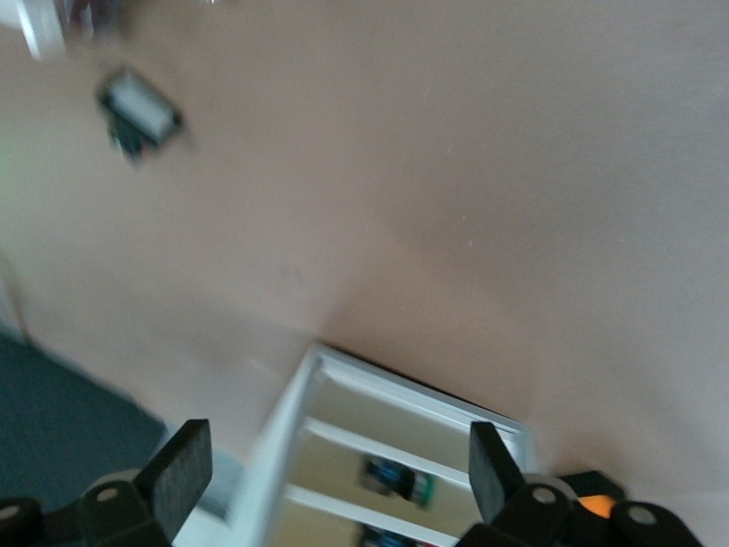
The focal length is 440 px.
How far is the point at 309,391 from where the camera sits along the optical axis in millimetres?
464

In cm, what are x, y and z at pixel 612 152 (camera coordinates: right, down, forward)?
(15.7, -8.1, 28.2)

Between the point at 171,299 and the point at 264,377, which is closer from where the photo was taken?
the point at 171,299

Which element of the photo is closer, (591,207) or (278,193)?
(591,207)

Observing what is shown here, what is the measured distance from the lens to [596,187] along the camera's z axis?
0.991ft

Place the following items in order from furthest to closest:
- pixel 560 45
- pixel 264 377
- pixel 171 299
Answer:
1. pixel 264 377
2. pixel 171 299
3. pixel 560 45

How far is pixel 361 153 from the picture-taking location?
1.056 feet

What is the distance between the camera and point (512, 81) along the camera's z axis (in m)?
0.265

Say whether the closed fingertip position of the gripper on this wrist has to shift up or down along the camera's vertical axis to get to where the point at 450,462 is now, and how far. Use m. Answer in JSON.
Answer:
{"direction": "down", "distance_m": 0.149}

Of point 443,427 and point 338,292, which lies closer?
point 338,292

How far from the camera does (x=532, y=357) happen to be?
446mm

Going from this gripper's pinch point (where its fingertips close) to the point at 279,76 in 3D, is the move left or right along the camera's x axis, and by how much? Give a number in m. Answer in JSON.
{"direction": "left", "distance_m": 0.049}

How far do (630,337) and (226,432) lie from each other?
2.114 feet

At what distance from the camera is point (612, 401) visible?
1.545 ft

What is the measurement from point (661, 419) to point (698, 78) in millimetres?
377

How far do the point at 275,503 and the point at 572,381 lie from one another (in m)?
0.318

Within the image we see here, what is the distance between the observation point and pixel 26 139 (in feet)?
1.246

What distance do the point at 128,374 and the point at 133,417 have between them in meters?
0.146

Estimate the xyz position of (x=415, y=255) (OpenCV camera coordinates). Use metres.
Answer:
(0.041, -0.020, 0.383)

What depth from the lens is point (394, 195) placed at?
1.123ft

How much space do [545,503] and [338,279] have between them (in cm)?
33.6

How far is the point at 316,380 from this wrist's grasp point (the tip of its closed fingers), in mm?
321

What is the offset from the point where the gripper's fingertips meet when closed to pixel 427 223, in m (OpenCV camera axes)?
(0.058, -0.106, 0.190)

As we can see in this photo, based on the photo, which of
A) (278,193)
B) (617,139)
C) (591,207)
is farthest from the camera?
(278,193)

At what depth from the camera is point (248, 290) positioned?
46.6 cm

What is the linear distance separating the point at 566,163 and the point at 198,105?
263mm

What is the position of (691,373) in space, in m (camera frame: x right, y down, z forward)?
(0.306, 0.090, 0.414)
